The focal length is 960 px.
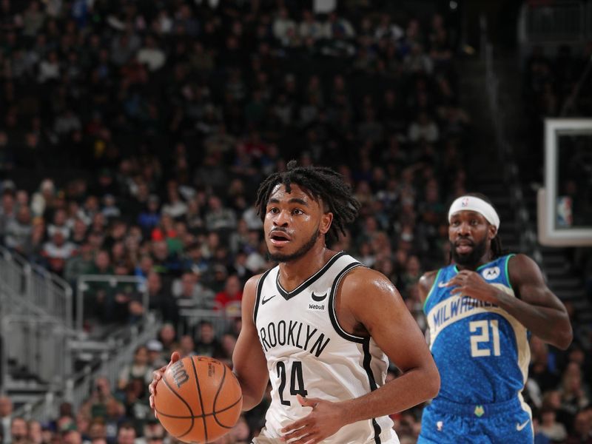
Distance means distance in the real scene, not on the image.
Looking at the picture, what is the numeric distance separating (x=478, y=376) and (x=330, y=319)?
1.53 meters

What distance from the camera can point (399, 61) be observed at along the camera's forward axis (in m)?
17.8

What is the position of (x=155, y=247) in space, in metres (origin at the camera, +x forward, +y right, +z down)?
(13.24, -1.93, 0.35)

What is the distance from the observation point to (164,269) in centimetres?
1311

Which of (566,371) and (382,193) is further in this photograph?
(382,193)

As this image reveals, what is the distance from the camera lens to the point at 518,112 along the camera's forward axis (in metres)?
18.8

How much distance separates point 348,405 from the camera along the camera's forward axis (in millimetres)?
3814

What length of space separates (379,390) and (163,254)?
9.59 m

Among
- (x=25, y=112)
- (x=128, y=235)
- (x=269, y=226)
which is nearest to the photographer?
(x=269, y=226)

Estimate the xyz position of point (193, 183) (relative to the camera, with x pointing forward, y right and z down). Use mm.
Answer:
(15664, -1672, -634)

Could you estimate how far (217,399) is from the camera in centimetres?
416

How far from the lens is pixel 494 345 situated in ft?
17.5

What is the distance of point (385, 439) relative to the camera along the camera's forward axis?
165 inches

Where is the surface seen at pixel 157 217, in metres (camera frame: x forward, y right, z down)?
(14.40, -2.08, -0.06)

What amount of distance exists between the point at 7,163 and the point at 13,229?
185cm

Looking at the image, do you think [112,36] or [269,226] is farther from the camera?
[112,36]

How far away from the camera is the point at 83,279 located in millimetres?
12562

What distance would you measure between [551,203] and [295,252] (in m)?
5.71

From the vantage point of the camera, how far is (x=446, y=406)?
531cm

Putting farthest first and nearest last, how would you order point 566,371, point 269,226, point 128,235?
point 128,235 > point 566,371 > point 269,226

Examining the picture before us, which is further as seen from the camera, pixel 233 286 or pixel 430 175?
pixel 430 175

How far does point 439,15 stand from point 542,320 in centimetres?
1471

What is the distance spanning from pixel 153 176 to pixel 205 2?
4.96 m
